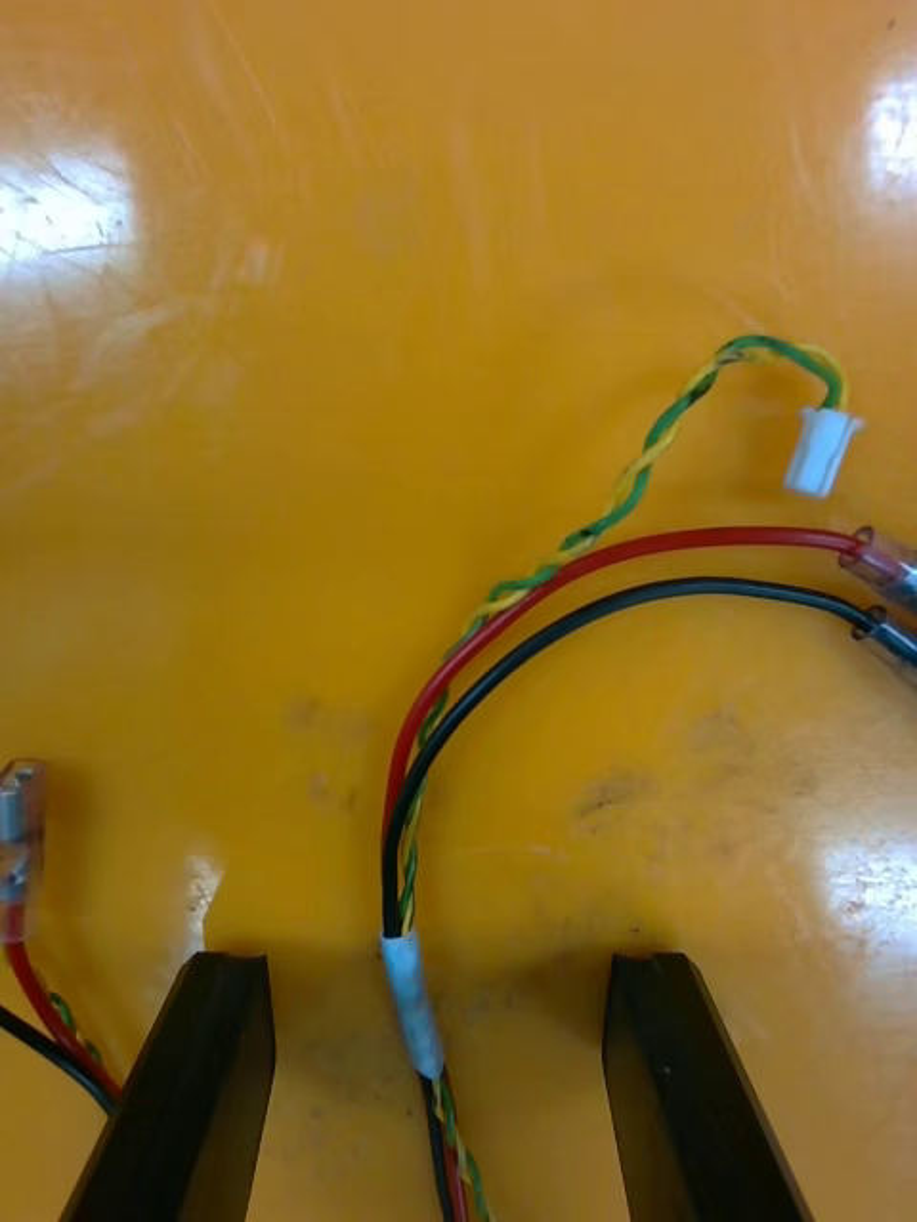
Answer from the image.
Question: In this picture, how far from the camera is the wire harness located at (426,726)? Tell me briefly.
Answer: The camera sees the wire harness located at (426,726) at a depth of 3.6 inches.

